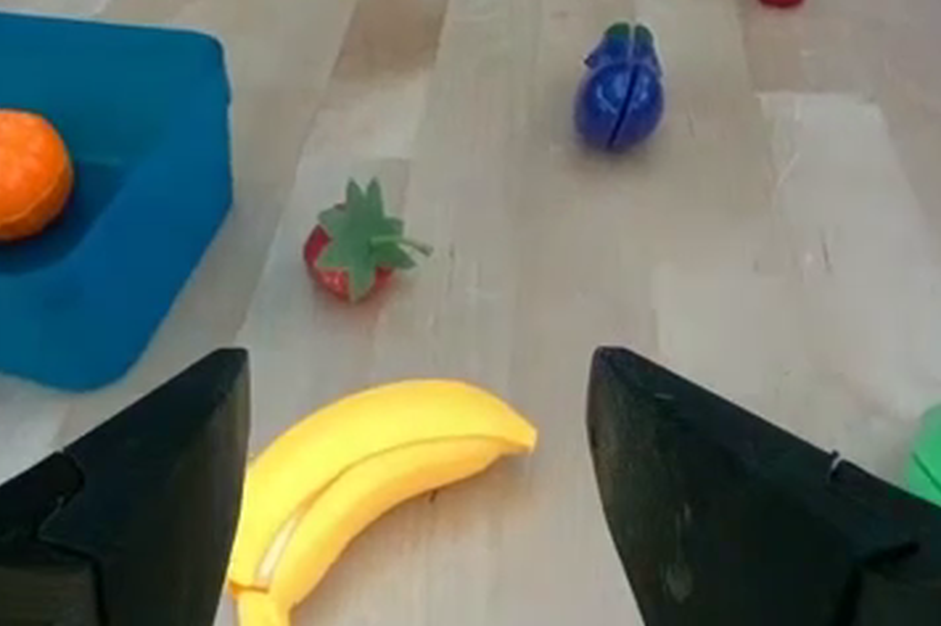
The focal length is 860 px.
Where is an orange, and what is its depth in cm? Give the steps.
Position in the image: (1, 167)
Edge pixels: (2, 109), (2, 239)
Size in the image = 239 − 109 = 130 px
True size ≈ 5.0 cm
Distance = focal length × true size / size in the image = 860 × 5.0 / 130 = 33.1 cm
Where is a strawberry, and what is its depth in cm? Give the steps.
Position in the image: (358, 249)
Edge pixels: (315, 275), (390, 217)
Size in the image = √((390 − 315)² + (275 − 217)²) = 95 px
True size ≈ 3.2 cm
Distance = focal length × true size / size in the image = 860 × 3.2 / 95 = 29.0 cm
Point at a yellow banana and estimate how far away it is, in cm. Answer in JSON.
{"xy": [411, 434], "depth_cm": 22.6}
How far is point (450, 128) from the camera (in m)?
0.36
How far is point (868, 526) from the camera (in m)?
0.06
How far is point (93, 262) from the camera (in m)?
0.25
